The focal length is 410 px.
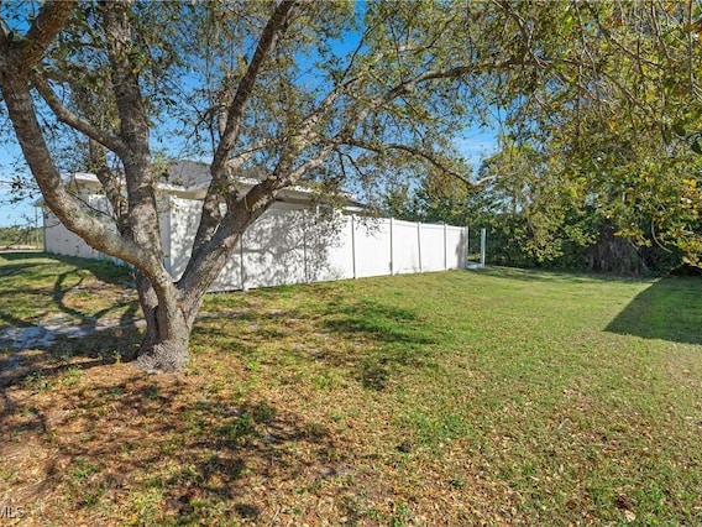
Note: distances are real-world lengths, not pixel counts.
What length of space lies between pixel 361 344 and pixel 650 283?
1466 centimetres

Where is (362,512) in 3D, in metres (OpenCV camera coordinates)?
(0.07, 1.53, 2.49)

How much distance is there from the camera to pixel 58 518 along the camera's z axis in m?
2.18

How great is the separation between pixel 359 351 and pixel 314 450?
7.80 feet

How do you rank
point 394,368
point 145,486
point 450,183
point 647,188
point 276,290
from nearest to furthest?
1. point 145,486
2. point 647,188
3. point 394,368
4. point 450,183
5. point 276,290

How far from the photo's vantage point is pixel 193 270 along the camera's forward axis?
4.34 m

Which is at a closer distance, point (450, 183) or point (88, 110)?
point (88, 110)

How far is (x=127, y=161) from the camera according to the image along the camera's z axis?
13.2 ft

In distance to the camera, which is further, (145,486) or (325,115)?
(325,115)

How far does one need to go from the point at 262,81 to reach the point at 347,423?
473 centimetres

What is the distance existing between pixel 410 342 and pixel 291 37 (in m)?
4.51

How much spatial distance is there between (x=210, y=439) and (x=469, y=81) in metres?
5.08

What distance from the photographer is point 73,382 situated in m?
3.81

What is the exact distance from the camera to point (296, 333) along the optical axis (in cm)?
617

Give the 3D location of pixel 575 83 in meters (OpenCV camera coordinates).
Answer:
(1.70, -1.37, 3.16)

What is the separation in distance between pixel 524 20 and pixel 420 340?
4.10 metres

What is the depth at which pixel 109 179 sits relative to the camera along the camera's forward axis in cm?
487

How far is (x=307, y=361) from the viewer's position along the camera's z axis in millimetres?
4970

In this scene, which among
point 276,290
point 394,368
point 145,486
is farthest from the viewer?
point 276,290

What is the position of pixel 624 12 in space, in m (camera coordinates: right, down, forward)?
(1.83, -1.68, 2.79)

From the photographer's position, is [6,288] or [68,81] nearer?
[68,81]

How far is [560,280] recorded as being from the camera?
51.7 feet

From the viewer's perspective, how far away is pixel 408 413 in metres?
3.78
